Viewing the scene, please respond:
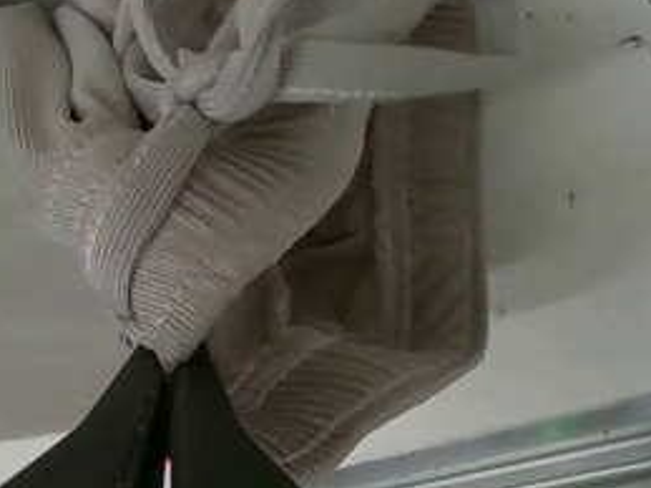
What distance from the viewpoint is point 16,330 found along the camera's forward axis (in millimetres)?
400

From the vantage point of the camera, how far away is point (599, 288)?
355mm

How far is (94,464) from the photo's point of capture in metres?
0.09

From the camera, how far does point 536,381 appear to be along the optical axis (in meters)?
0.38

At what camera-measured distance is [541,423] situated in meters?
0.39

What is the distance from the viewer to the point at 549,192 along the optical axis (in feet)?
1.12

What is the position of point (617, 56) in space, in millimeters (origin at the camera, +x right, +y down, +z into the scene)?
(90, -58, 317)

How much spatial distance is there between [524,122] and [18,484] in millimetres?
270

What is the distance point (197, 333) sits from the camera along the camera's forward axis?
14.5cm

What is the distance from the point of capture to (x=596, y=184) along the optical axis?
33.7 cm

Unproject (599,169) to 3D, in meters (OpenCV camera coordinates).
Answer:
(0.089, -0.024, 0.335)

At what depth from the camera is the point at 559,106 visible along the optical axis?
0.33 metres

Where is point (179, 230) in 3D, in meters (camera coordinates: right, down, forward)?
(-0.023, -0.002, 0.152)
